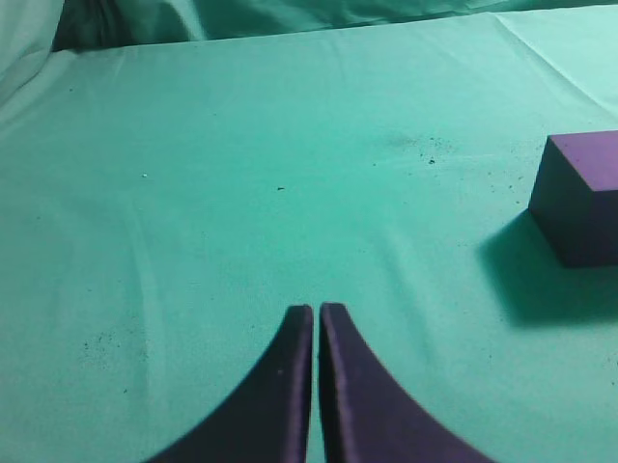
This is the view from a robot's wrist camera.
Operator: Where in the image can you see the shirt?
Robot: I can't spot any shirt.
